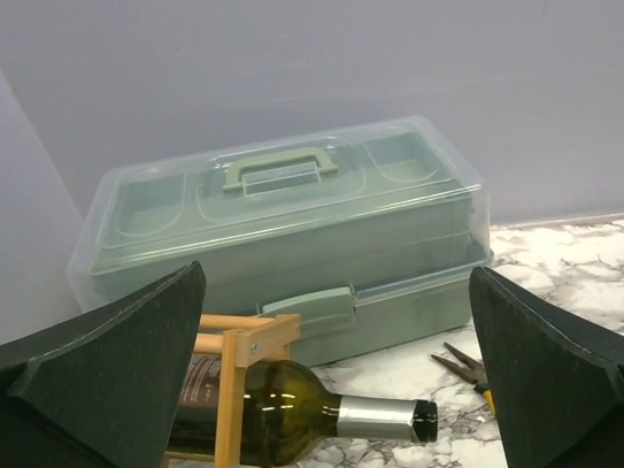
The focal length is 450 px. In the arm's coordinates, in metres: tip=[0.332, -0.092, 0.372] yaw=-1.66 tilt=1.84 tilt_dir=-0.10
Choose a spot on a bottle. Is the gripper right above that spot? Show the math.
Bottle: at (290, 411)
Spot straight below the gripper: below the picture
Offset right in the picture ~ -0.049 m
Offset up in the picture ~ 0.068 m
Picture right, in the arm's axes = (cos(yaw), sin(yaw)) = (cos(-1.66), sin(-1.66)) = (-0.089, -0.996)
Picture up, in the arm's axes = (-sin(yaw), cos(yaw)) = (0.996, -0.089)
Move = offset right * picture right + offset up * picture up = -0.049 * (-0.089, -0.996) + 0.068 * (0.996, -0.089) = (0.072, 0.043) m
New position = tip + move = (0.332, -0.092) + (0.072, 0.043) = (0.404, -0.049) m
Distance to move = sqrt(0.072**2 + 0.043**2) = 0.084 m
Lined up (within 0.02 m)? 0.084 >= 0.02, so no
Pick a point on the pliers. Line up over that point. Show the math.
Pliers: at (471, 373)
Spot straight below the gripper: below the picture
Offset right in the picture ~ 0.118 m
Offset up in the picture ~ 0.208 m
Picture right, in the arm's axes = (cos(yaw), sin(yaw)) = (cos(-1.66), sin(-1.66)) = (-0.089, -0.996)
Picture up, in the arm's axes = (-sin(yaw), cos(yaw)) = (0.996, -0.089)
Move = offset right * picture right + offset up * picture up = 0.118 * (-0.089, -0.996) + 0.208 * (0.996, -0.089) = (0.197, -0.136) m
New position = tip + move = (0.332, -0.092) + (0.197, -0.136) = (0.529, -0.228) m
Distance to move = sqrt(0.197**2 + (-0.136)**2) = 0.239 m
Lined up before the move (within 0.02 m)? 0.239 >= 0.02, so no
